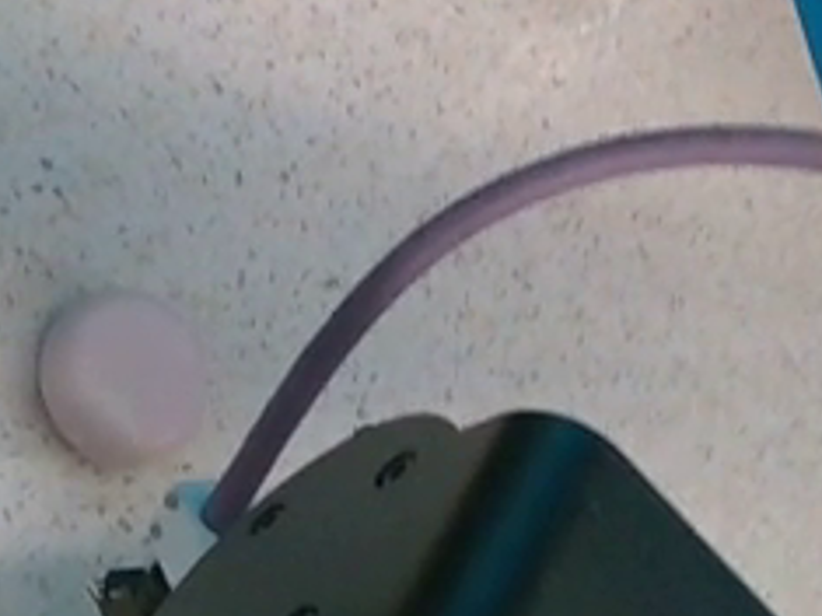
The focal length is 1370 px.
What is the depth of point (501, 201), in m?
0.233
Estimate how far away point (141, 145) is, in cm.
42.1
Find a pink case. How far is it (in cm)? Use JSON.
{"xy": [127, 372], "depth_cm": 36.5}
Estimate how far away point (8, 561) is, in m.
0.345
